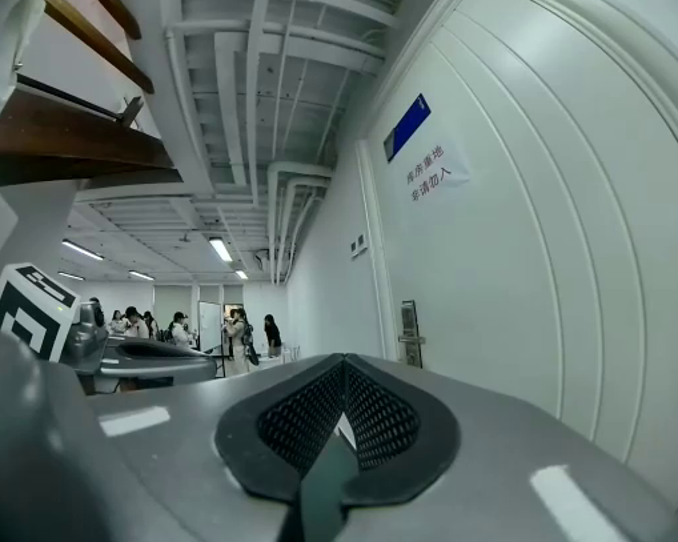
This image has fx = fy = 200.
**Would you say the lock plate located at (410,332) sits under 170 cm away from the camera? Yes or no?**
yes

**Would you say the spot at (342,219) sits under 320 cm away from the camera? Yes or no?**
yes

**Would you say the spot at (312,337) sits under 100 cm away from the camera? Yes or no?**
no

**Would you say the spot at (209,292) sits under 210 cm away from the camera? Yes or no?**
no

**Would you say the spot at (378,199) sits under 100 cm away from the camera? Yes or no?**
yes

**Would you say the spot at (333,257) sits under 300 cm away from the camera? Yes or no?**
yes

